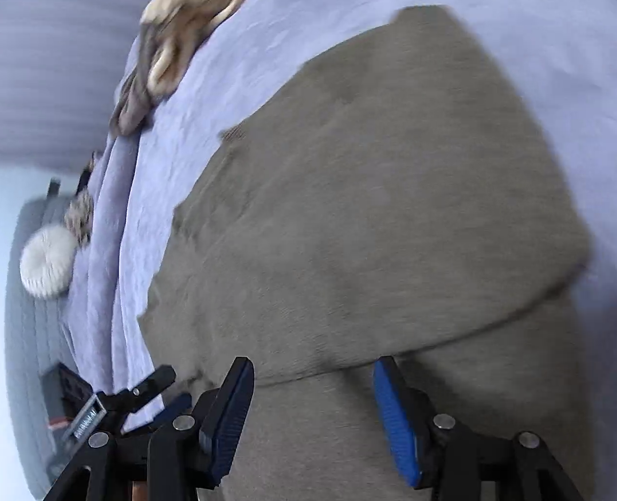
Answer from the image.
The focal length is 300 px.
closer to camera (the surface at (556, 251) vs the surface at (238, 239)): the surface at (556, 251)
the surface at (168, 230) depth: 367 millimeters
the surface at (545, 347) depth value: 80 millimeters
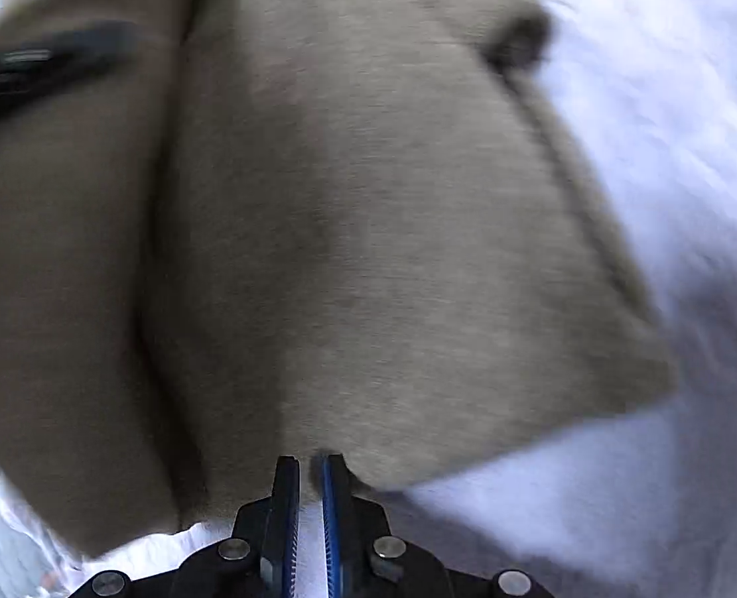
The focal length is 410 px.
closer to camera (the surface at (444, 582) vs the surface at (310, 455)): the surface at (444, 582)
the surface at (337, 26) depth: 88 millimeters
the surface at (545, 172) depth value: 75 millimeters
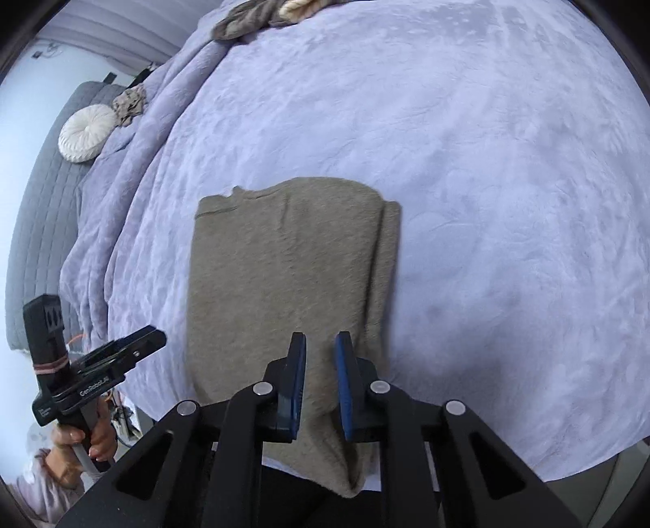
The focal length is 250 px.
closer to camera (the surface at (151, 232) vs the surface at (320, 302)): the surface at (320, 302)
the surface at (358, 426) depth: 63 millimeters
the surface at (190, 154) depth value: 385 millimeters
